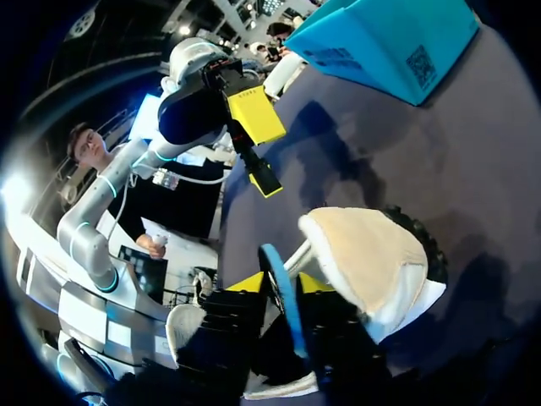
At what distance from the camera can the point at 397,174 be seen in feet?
0.518

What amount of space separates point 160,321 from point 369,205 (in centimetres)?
86.4

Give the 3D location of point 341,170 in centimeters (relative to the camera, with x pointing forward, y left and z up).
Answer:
(23.3, -8.2, 5.2)

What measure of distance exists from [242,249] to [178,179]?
22.23 inches

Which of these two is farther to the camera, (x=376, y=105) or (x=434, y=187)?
(x=376, y=105)

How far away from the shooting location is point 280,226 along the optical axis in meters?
0.315

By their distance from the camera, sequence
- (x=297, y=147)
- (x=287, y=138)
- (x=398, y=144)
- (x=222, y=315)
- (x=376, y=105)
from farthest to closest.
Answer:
(x=287, y=138), (x=297, y=147), (x=376, y=105), (x=398, y=144), (x=222, y=315)

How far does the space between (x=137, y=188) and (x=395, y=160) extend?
3.155 ft

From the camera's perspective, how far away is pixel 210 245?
3.193 metres

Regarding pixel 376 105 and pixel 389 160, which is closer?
pixel 389 160

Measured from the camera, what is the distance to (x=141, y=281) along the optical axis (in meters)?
1.833

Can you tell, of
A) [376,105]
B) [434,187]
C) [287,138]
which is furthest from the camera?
[287,138]

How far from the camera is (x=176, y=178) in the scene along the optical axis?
73.8 centimetres

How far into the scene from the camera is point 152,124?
4.156 feet

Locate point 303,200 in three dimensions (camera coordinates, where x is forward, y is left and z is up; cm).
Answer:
(28.5, -3.3, 1.3)

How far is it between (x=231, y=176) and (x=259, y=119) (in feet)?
2.491

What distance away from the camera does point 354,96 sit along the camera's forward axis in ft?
0.818

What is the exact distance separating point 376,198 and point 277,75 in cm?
143.9

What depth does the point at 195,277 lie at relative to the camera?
6.309 ft

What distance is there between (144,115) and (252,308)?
79.29 inches

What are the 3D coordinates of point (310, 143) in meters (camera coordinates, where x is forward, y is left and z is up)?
(0.322, -0.054, 0.124)

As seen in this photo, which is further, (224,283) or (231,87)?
(224,283)

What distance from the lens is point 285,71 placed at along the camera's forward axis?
1123mm
